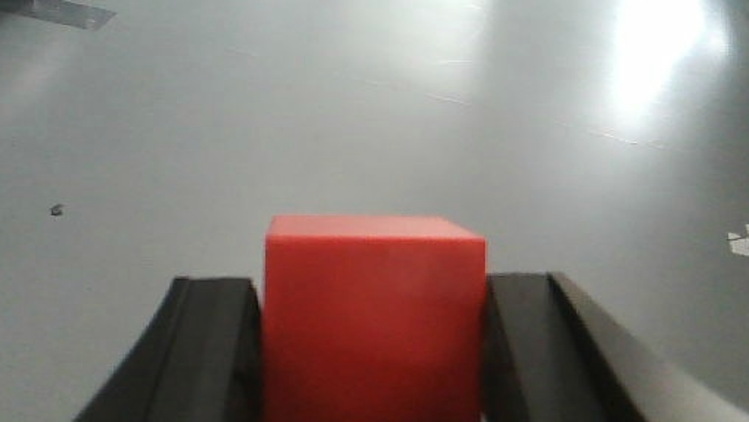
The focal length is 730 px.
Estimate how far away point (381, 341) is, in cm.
10.7
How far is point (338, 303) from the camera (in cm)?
10.6
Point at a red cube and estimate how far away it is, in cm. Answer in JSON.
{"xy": [373, 298], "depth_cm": 10.6}
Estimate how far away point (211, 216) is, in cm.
156.4
